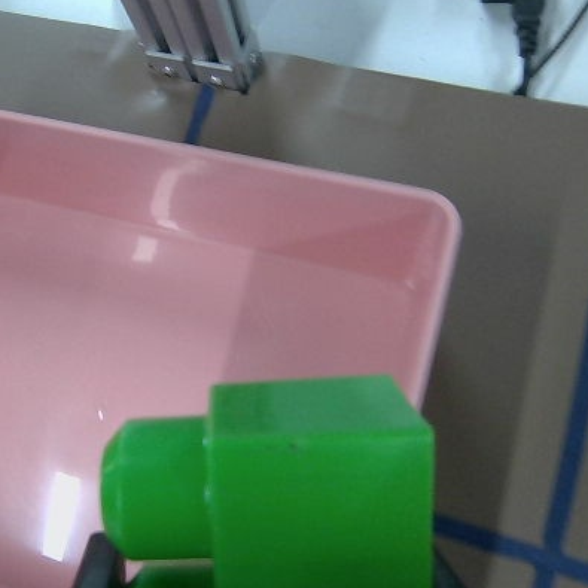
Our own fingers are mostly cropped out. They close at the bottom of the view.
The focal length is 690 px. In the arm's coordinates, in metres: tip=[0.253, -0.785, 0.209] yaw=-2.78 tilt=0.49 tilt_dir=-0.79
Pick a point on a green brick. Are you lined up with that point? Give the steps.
Green brick: pixel (307, 524)
Spot straight below the gripper: (319, 557)
Gap right in the image ≈ 0.016 m
Gap up in the image ≈ 0.007 m
Image right, in the arm's axes = (cos(yaw), sin(yaw)) = (cos(-2.78), sin(-2.78)) = (-0.935, -0.354)
Image up, in the arm's axes = (-sin(yaw), cos(yaw)) = (0.354, -0.935)
Move = gap right × image right + gap up × image up = 0.016 × (-0.935, -0.354) + 0.007 × (0.354, -0.935) = (-0.012, -0.012) m
Goal = tip + move = (0.253, -0.785) + (-0.012, -0.012) = (0.241, -0.797) m
Length of the move = √((-0.012)² + (-0.012)²) = 0.017 m
Lined up (within 0.02 m)? 0.017 < 0.02, so yes
